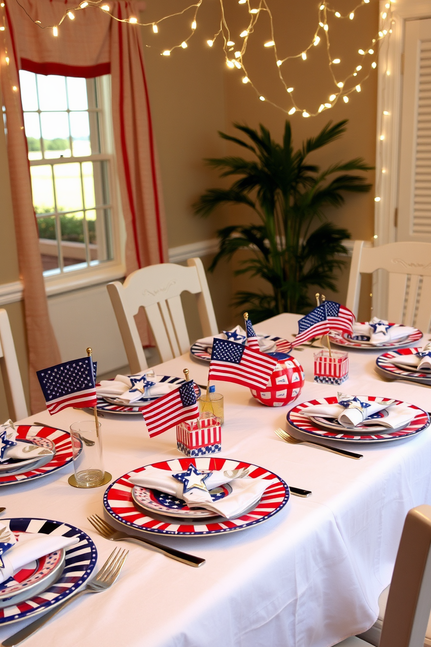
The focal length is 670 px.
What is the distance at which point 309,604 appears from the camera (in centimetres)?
121

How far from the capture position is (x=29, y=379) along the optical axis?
3.57m

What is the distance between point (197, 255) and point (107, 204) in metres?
0.80

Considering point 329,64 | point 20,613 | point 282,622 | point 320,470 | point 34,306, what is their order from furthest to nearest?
1. point 329,64
2. point 34,306
3. point 320,470
4. point 282,622
5. point 20,613

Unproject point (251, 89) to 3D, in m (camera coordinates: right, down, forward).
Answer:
(0.24, -1.58, 4.53)

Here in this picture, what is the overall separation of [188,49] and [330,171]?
1.29 metres

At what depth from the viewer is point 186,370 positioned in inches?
58.3

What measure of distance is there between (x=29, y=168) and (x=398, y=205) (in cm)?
216

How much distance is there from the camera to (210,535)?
3.72ft

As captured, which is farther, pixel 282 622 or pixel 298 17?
pixel 298 17

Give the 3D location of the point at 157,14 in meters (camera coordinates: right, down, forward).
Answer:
(-0.35, -1.88, 4.07)

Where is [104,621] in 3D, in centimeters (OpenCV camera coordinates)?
(-16, 43, 96)

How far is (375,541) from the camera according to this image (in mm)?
1397

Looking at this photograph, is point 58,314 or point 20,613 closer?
point 20,613

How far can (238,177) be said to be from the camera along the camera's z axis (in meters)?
4.73

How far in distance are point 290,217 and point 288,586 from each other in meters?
3.25

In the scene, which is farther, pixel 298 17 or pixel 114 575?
pixel 298 17

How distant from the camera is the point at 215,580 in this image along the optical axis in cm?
105

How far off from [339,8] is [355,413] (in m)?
3.21

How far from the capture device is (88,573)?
3.39 ft

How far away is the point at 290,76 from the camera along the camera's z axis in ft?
14.1

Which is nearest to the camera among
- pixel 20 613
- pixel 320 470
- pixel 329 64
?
pixel 20 613

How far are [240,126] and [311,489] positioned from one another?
3.15 meters
